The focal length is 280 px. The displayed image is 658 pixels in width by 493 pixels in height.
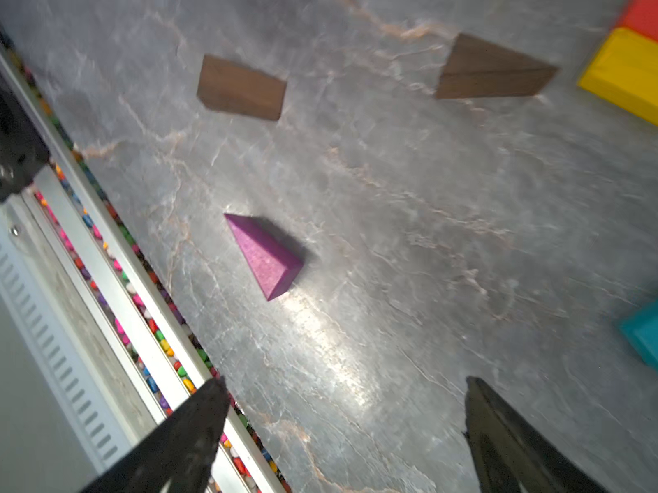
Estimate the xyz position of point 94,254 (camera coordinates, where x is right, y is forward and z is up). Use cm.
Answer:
(-20.7, 25.2, -0.6)

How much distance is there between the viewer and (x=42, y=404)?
10.27 inches

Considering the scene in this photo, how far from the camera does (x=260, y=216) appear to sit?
216mm

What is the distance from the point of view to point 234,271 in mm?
221

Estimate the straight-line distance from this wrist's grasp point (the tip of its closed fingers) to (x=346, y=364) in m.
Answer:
0.11

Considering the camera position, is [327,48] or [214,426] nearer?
[214,426]

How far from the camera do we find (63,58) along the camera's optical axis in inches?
10.05

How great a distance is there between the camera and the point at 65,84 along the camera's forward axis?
0.836ft

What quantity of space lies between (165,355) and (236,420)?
7.8 cm

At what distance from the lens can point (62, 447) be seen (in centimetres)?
25.6

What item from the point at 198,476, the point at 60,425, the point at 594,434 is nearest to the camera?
the point at 198,476

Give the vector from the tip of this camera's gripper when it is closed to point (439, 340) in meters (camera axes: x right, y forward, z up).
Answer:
(0.072, 0.093, -0.011)

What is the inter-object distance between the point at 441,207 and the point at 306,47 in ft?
0.49

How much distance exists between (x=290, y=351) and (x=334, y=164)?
135 millimetres

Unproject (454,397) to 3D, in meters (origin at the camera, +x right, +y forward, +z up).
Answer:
(0.086, 0.187, -0.096)

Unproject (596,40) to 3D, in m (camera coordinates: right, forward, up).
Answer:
(0.170, 0.166, 0.121)

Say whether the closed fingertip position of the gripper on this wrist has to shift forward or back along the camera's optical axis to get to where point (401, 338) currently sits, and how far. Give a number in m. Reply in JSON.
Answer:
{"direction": "forward", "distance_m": 0.098}

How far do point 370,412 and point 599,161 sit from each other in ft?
0.71

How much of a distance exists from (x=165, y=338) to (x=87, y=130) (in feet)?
0.60

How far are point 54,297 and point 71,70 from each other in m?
0.19

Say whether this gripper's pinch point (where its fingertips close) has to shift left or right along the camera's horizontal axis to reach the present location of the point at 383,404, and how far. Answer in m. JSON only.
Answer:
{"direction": "right", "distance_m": 0.035}

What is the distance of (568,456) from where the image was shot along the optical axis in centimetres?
17.3

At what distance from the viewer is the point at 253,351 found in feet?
0.71

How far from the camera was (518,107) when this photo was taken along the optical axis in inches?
6.95

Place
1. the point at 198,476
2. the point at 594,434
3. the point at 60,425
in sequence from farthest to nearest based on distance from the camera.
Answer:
the point at 60,425, the point at 594,434, the point at 198,476

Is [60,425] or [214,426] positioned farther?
[60,425]

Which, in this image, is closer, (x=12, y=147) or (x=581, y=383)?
(x=581, y=383)
